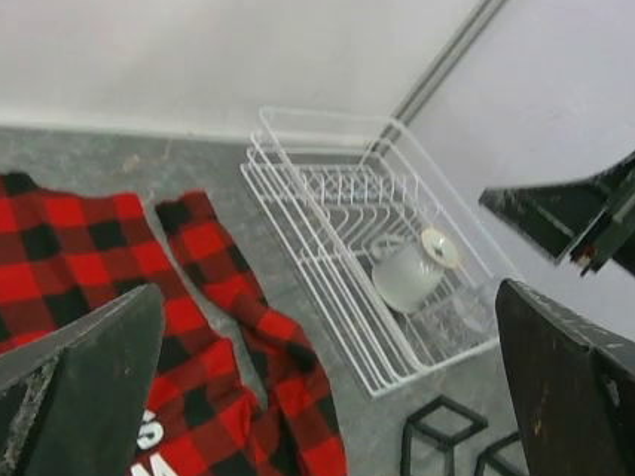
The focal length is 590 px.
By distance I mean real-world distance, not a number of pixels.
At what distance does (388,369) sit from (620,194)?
1.345ft

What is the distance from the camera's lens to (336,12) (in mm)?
814

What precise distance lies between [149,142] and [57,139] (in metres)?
0.12

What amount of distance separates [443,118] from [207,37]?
0.47m

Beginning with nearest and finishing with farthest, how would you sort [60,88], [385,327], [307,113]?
[60,88] < [385,327] < [307,113]

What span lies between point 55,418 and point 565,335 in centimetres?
8.9

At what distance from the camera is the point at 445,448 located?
0.70 meters

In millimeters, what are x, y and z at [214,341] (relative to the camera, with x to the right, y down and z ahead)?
(-109, 110, 627)

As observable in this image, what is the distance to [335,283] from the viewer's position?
0.79 m

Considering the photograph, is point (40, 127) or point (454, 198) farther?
point (454, 198)

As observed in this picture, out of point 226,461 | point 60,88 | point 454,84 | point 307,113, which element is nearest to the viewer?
point 226,461

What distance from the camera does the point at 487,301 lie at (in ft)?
2.39

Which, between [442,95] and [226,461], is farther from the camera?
[442,95]

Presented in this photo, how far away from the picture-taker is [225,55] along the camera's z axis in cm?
78.1

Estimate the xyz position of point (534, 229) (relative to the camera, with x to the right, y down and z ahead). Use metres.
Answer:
(0.161, -0.006, 0.426)

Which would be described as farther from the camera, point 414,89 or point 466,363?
point 414,89

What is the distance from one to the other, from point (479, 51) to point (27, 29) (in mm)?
688

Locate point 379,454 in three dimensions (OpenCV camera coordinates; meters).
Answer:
(0.070, 0.240, 0.648)

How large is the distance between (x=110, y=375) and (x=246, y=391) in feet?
1.66

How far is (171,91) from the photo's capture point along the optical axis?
0.78m

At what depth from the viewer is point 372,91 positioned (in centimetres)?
99.9

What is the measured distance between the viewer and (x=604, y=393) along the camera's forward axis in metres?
0.09

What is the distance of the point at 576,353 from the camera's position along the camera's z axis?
0.10 metres
